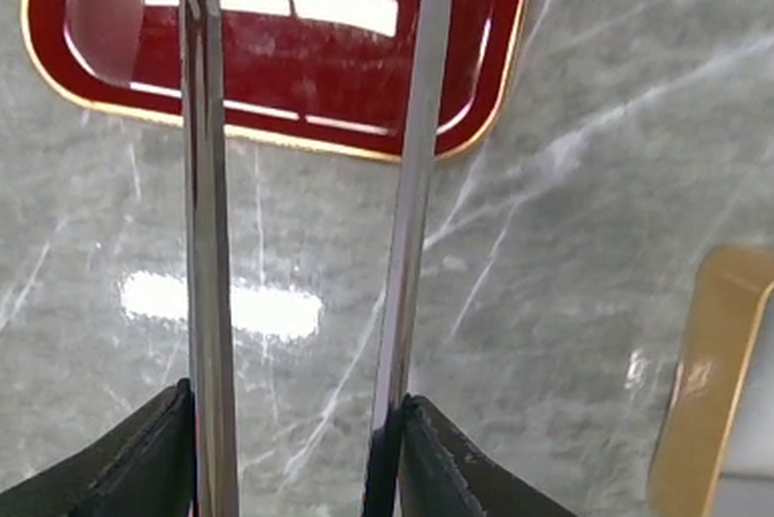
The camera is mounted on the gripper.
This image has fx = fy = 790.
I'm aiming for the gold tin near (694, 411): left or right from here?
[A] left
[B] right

[B] right

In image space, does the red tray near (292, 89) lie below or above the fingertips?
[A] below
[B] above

[B] above

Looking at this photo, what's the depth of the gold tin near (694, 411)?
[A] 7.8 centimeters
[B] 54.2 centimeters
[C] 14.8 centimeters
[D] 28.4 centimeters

[D] 28.4 centimeters

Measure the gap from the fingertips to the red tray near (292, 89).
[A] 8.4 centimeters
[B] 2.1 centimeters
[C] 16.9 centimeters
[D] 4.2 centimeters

[C] 16.9 centimeters

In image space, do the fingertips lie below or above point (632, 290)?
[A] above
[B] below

[B] below

